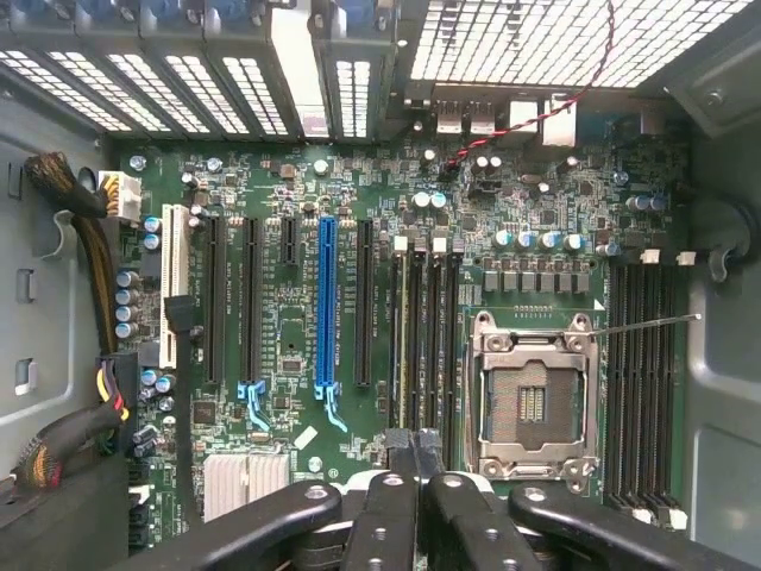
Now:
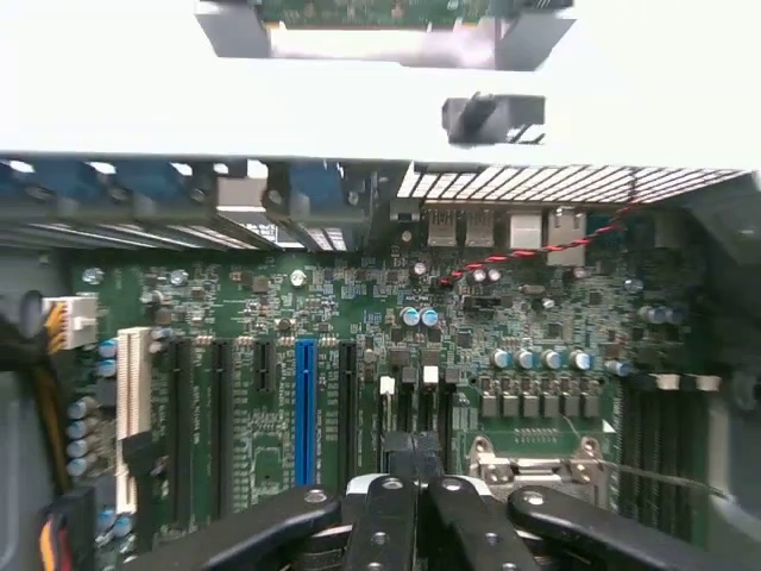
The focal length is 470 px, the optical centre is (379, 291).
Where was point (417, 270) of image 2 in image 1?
[428, 156]
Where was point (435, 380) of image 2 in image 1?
[444, 250]
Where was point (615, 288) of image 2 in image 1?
[604, 180]
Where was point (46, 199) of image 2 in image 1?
[130, 18]
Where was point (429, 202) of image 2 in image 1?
[439, 85]
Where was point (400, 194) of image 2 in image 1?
[414, 74]
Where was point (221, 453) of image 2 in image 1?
[251, 323]
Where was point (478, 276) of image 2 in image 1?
[481, 161]
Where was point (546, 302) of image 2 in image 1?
[542, 186]
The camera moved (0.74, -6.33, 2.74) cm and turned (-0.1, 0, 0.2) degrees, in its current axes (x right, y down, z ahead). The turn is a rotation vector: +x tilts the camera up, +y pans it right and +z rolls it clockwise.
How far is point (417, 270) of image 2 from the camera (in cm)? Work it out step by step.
Same point in image 1: (428, 156)
Lens distortion: small
Without the rotation = (428, 156) rotated by (0.1, 0, -0.2) degrees = (428, 155)
Shift in y = 155 - 270 = -115 px
Pixels from centre = 155 - 291 = -136 px
Depth = (focal length · move down - pixels from centre · move ahead) / shift = (470 · (-6.33) - (-136) · 2.74) / (-115) = (-2975.1 - (-372.64)) / (-115) = -2602.46 / (-115) = 22.6 cm
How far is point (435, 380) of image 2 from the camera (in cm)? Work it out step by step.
Same point in image 1: (444, 250)
Lens distortion: small
Without the rotation = (444, 250) rotated by (0.1, 0, -0.2) degrees = (444, 249)
Shift in y = 249 - 380 = -131 px
Pixels from centre = 249 - 291 = -42 px
Depth = (focal length · move down - pixels from centre · move ahead) / shift = (470 · (-6.33) - (-42) · 2.74) / (-131) = (-2975.1 - (-115.08)) / (-131) = -2860.02 / (-131) = 21.8 cm
